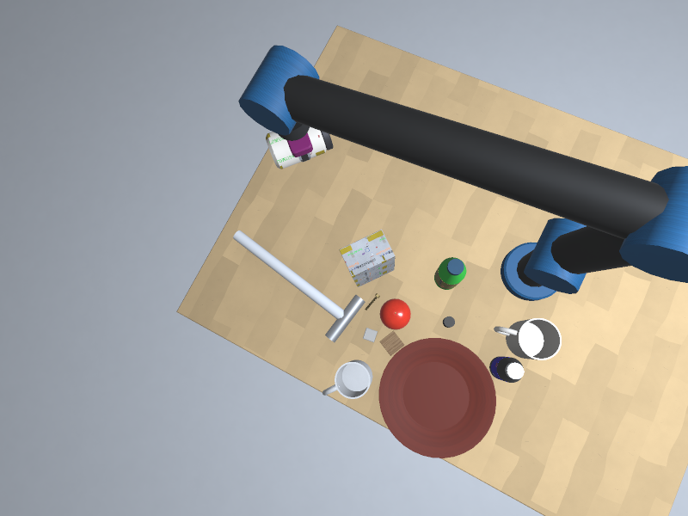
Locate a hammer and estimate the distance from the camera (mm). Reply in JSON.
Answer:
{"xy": [305, 287], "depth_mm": 960}

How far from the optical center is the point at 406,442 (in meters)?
0.883

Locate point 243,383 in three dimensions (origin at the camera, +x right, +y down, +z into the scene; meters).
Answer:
(-0.387, 0.486, 1.690)

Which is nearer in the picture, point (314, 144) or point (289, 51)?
point (289, 51)

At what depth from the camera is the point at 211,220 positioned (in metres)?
1.834

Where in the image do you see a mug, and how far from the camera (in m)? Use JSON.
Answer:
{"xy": [532, 339], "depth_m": 0.911}

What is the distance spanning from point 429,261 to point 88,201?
163.0cm

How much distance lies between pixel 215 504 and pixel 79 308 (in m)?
0.960

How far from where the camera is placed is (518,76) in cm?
181.8

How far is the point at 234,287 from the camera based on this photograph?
1.003 metres

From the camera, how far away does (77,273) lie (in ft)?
6.072

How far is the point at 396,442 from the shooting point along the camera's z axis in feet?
5.225

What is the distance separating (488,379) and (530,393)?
93 millimetres

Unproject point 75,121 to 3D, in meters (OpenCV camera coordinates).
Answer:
(-1.225, -0.622, 1.996)

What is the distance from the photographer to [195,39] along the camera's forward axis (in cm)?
201.5

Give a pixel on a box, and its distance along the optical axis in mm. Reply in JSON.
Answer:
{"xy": [369, 258], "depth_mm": 822}

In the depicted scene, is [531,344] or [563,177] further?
[531,344]

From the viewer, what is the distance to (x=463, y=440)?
87.7cm

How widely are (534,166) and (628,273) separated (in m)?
0.557

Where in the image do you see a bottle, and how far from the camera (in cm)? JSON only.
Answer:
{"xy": [506, 369], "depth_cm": 81.0}

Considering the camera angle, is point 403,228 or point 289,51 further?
point 403,228
